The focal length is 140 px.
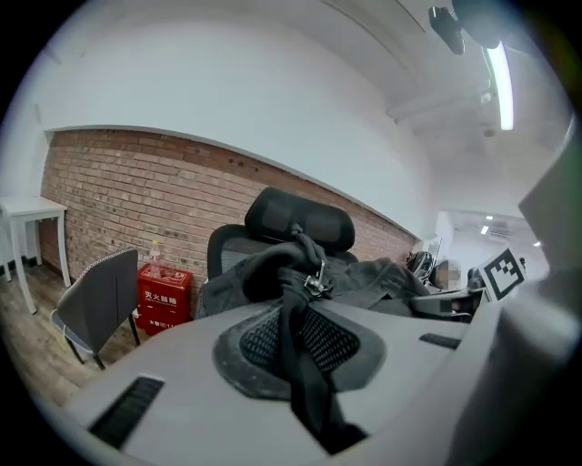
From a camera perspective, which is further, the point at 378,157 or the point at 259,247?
the point at 378,157

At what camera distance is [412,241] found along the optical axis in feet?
6.999

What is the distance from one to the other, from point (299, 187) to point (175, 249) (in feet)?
3.361

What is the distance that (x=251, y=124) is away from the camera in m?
0.718

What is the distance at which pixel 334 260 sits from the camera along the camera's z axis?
1.537 feet

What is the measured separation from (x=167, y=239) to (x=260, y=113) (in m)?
1.050

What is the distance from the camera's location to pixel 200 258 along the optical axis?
2.791 feet

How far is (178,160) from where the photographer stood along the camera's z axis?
68.5 centimetres

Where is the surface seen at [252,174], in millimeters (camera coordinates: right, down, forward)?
(-284, -408, 899)

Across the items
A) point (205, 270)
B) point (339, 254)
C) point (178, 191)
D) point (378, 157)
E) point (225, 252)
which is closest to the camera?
point (225, 252)

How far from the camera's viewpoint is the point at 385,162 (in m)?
1.261

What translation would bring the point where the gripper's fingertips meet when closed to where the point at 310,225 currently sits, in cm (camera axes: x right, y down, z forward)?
(4.9, -7.5, 32.0)

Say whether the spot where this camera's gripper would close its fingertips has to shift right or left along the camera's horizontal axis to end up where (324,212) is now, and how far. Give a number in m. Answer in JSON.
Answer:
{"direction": "right", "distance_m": 0.098}

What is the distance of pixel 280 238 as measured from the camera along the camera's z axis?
410 millimetres

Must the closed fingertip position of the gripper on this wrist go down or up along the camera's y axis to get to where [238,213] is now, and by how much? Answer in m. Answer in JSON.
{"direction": "up", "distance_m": 0.184}

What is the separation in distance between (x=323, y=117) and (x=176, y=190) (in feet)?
3.946

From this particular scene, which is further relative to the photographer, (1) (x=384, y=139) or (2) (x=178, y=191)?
(1) (x=384, y=139)

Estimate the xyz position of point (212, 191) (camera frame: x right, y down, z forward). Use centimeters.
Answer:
(-53.5, -27.1, 81.7)

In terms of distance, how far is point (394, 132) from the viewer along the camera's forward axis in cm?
127.8

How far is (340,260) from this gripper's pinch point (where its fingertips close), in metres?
0.403

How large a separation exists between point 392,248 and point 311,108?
6.743 feet

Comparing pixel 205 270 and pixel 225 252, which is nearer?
pixel 225 252

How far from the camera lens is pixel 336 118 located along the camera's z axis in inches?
36.97

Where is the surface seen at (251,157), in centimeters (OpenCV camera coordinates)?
(-28.5, -51.9, 85.4)

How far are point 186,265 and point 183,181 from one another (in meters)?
0.575

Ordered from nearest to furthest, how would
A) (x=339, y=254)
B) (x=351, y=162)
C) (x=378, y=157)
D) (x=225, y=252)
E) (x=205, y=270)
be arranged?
(x=225, y=252) < (x=339, y=254) < (x=205, y=270) < (x=351, y=162) < (x=378, y=157)

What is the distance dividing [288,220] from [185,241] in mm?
822
